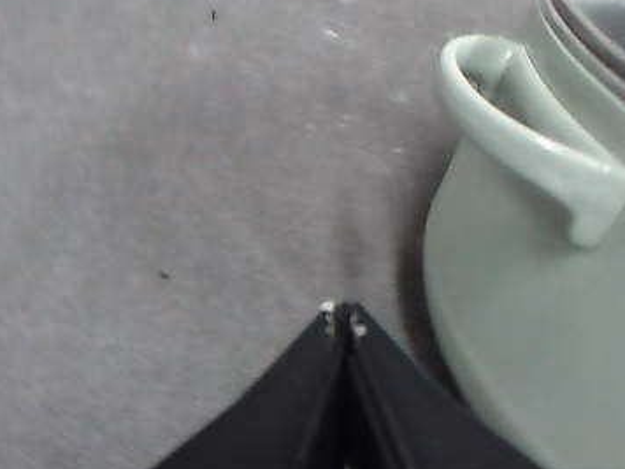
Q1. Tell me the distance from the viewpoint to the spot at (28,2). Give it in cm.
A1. That's 45 centimetres.

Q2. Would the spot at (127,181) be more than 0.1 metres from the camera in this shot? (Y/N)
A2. Y

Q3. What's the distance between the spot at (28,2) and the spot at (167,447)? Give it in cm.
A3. Approximately 30 centimetres.

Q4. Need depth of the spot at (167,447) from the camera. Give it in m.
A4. 0.25 metres.

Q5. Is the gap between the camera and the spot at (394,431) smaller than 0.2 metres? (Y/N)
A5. Y

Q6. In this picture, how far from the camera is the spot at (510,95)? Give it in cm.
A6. About 24 centimetres from the camera.

